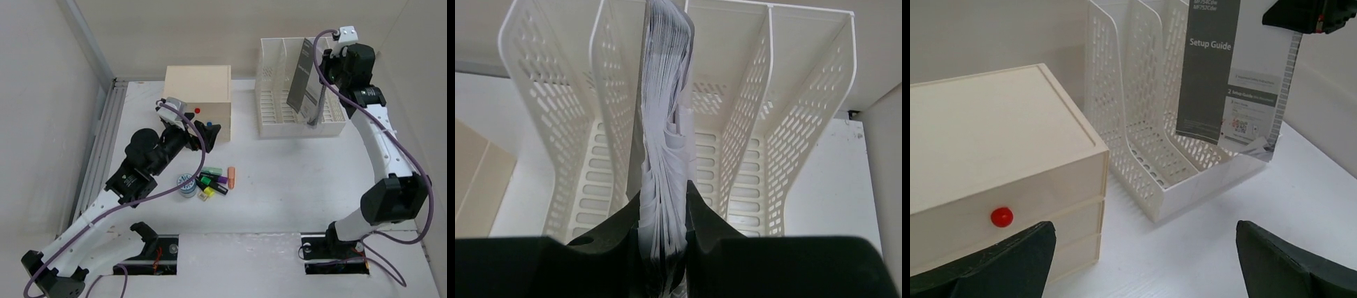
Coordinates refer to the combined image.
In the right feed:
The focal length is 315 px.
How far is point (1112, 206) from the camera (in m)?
0.568
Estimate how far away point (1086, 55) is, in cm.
53.0
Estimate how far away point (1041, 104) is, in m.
0.340
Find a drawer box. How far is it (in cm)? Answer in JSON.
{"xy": [978, 149], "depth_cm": 28.6}
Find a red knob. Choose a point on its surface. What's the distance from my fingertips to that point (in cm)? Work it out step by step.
Where the fingertips would meet: at (1142, 227), depth ~ 14.9 cm
Red knob: at (1001, 215), depth ~ 28.6 cm
Forward = object depth - fingertip depth = 28.6 - 14.9 = 13.7 cm
Right of the fingertips ~ -13.5 cm
Down from the fingertips ~ 0.4 cm
Distance = sqrt(forward**2 + right**2 + down**2) = sqrt(13.7**2 + (-13.5)**2 + 0.4**2) = 19.2 cm
